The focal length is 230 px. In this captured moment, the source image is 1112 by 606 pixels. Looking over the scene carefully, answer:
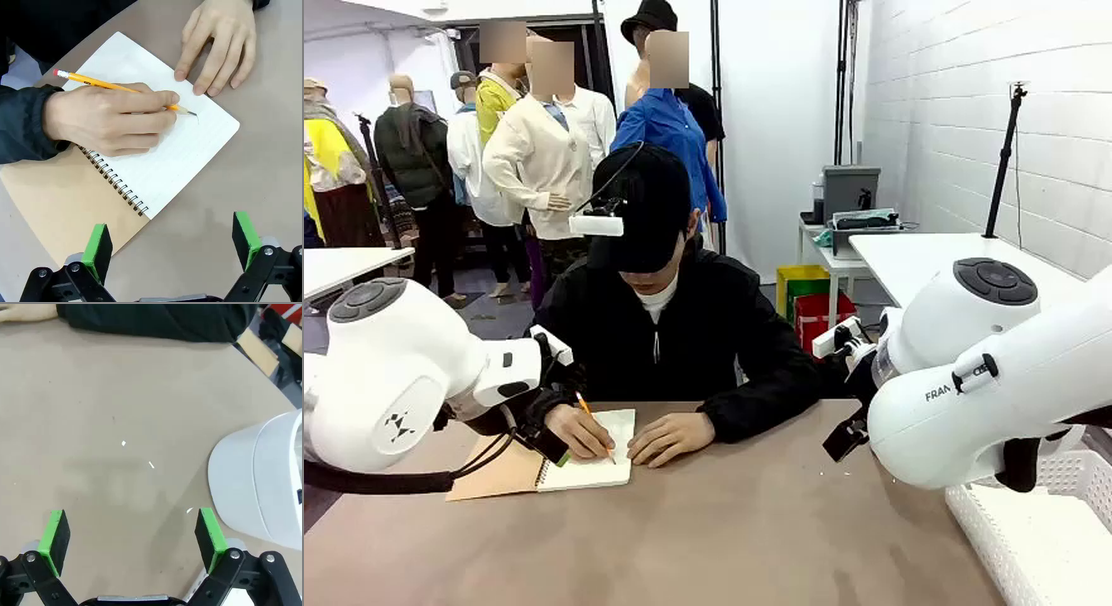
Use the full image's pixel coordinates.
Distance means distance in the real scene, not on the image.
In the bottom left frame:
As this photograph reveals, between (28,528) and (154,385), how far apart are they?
0.721 ft

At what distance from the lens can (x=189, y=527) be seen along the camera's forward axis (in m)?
0.257

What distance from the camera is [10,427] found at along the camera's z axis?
22.3 cm

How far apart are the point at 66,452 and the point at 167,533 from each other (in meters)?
0.144

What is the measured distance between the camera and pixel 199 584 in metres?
0.242

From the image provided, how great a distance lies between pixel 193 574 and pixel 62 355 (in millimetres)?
310

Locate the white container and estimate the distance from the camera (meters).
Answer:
(260, 480), 0.175 meters

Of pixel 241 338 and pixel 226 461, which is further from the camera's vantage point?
pixel 241 338

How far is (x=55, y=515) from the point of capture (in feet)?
0.400

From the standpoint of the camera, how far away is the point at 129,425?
0.835ft

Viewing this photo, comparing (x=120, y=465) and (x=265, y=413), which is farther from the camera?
(x=265, y=413)

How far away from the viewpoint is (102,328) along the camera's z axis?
25.0 cm

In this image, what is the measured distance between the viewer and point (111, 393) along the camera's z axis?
25.3 centimetres

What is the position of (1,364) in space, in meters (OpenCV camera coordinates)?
(-0.186, -0.113, 0.226)

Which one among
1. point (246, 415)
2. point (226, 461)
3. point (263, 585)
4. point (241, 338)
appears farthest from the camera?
point (241, 338)

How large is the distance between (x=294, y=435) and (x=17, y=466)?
0.263m

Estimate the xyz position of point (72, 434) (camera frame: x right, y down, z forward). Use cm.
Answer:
(-8.5, -2.2, 23.9)

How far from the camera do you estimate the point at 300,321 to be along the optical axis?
1233 millimetres
